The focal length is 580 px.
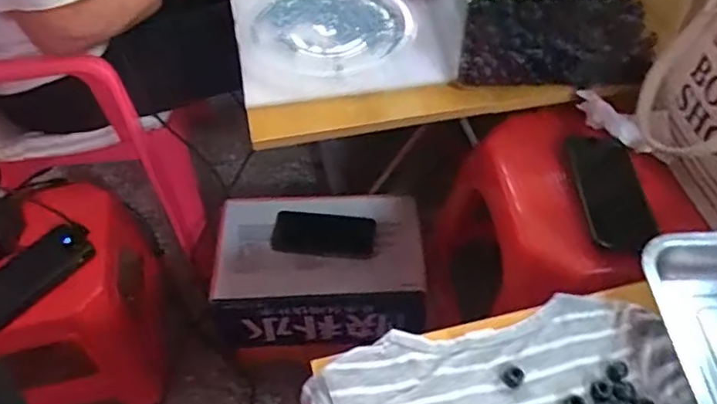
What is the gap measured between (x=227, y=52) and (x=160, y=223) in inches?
17.53

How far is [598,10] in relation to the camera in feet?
2.253

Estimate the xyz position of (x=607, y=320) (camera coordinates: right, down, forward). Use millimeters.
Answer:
(204, 97, 467)

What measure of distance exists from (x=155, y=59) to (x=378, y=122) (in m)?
0.424

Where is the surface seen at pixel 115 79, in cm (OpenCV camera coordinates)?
(-33.5, -17.0, 81.1)

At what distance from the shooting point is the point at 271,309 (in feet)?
2.927

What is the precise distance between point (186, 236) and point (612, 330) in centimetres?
75.9

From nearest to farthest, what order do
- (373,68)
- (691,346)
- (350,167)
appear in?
(691,346)
(373,68)
(350,167)

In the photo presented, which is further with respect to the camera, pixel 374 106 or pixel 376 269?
pixel 376 269

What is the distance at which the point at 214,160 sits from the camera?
3.624 feet

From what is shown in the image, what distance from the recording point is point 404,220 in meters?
0.953

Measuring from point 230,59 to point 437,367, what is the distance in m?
0.679

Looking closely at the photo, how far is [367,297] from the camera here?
35.38 inches

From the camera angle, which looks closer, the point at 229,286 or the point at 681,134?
the point at 681,134

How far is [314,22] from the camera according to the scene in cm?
74.9

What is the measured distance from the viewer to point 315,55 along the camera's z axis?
2.406ft

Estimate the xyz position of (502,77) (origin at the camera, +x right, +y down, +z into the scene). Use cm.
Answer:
(17.4, -15.0, 68.7)

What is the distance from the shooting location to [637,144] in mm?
699

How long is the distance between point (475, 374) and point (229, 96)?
0.728m

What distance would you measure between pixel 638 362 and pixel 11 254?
2.621 feet

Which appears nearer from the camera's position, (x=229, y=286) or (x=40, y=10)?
(x=40, y=10)

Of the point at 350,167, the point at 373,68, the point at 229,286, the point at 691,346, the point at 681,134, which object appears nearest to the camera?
the point at 691,346

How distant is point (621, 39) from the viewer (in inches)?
28.66
